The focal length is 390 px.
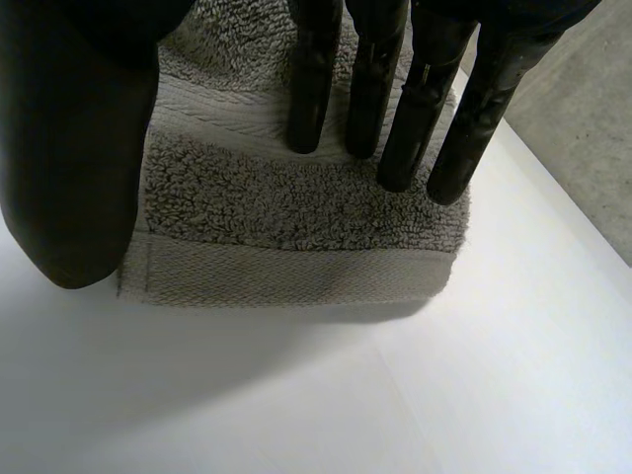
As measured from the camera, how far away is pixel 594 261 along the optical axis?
42.8cm

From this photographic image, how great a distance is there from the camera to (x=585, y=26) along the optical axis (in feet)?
1.73

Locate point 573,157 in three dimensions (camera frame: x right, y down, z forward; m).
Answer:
(0.371, -0.109, 0.549)

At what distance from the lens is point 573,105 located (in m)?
0.55

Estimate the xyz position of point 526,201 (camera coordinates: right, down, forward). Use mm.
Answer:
(234, -35, 422)

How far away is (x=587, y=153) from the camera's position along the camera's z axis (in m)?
0.54

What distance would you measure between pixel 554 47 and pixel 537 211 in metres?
0.30

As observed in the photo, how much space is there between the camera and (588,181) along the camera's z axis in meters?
0.54

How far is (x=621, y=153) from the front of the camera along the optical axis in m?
0.51

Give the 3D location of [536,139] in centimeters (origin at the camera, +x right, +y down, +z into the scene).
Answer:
(33.7, -14.1, 58.0)

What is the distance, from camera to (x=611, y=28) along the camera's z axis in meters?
0.51

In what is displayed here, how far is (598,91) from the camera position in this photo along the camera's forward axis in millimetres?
523

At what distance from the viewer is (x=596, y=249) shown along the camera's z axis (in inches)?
18.55
